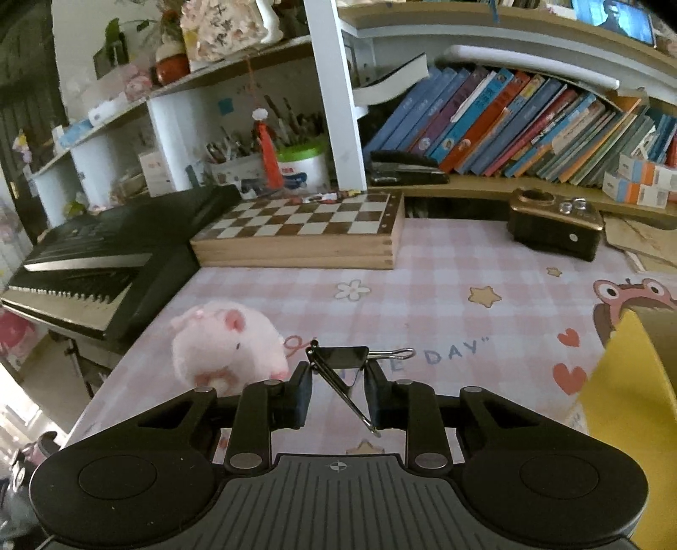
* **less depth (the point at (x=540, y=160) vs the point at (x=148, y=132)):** The point at (x=540, y=160)
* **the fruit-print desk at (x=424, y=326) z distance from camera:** Fruit-print desk not found
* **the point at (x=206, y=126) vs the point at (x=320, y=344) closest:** The point at (x=320, y=344)
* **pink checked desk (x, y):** (x=423, y=262)
